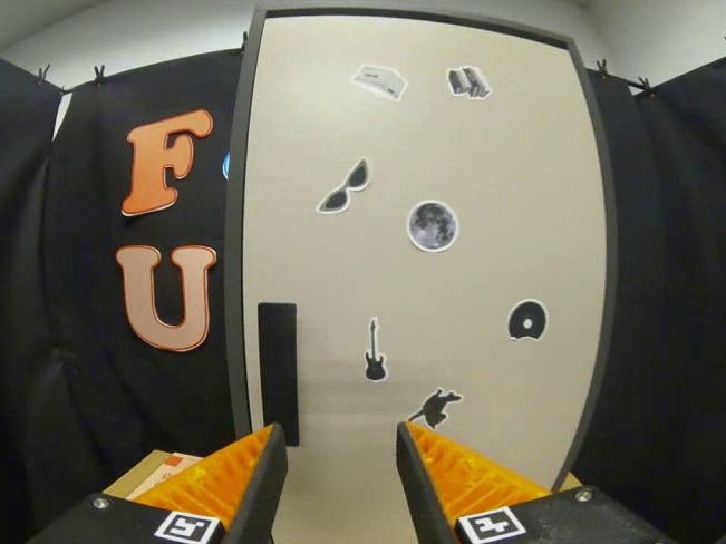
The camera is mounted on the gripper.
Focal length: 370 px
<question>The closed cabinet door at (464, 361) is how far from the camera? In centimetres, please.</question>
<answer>26</answer>
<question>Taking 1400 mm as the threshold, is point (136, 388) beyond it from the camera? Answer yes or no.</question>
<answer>no</answer>
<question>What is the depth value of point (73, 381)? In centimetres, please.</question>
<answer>65</answer>
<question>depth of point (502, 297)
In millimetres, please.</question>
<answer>266</answer>
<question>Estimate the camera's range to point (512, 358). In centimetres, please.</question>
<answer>27</answer>
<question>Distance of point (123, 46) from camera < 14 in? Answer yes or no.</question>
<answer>no</answer>
